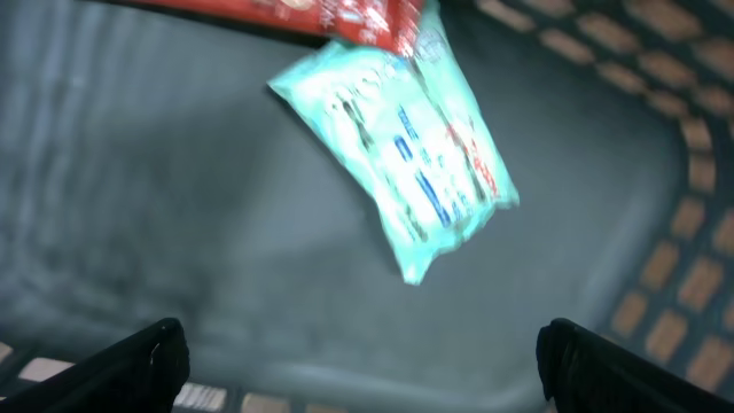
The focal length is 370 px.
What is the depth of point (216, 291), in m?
0.203
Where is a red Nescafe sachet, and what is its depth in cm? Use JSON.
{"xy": [371, 22], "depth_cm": 14.9}
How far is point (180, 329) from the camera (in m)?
0.095
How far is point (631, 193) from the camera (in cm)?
23.1
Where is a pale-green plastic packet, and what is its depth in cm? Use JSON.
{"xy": [388, 107], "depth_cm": 16.4}
